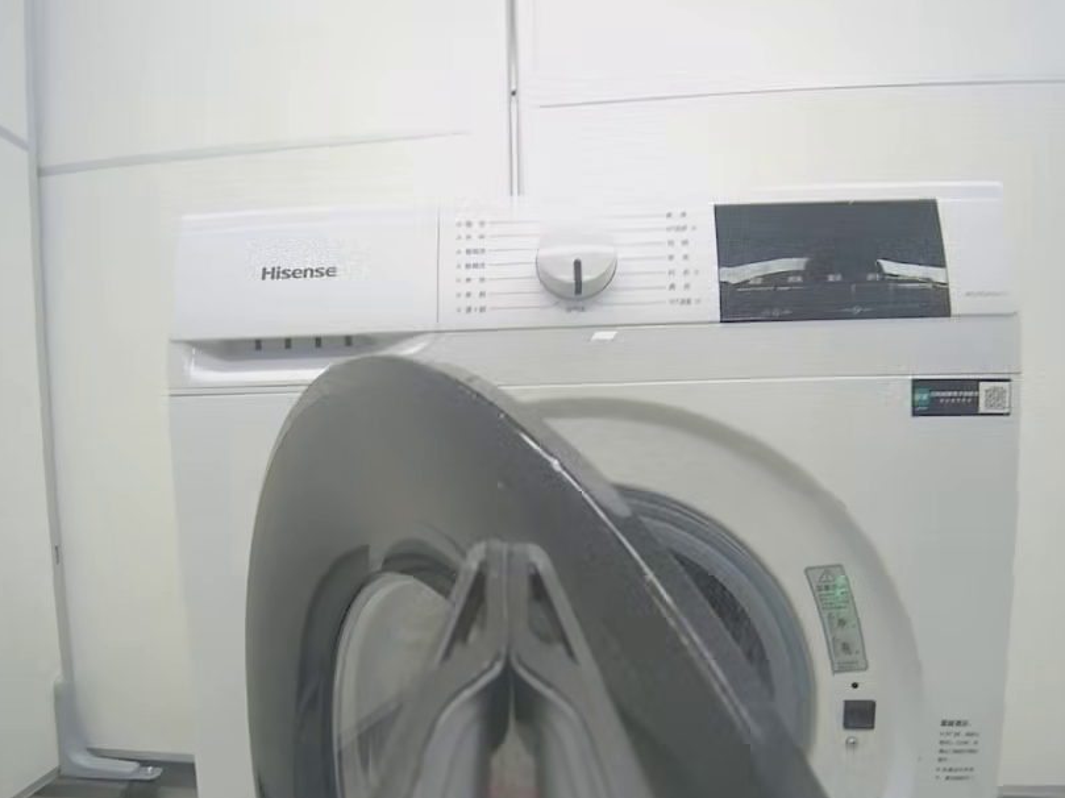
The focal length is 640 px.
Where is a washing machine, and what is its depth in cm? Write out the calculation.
Position in the image: (745, 352)
Opposite edges: (182, 557), (1011, 557)
Apparent size = 1011 - 182 = 829 px
Physical size: about 54.8 cm
Distance = focal length * physical size / apparent size = 640 * 54.8 / 829 = 42.3 cm
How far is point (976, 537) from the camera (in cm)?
40.4
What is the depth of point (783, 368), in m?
0.396
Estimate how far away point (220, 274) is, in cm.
41.4
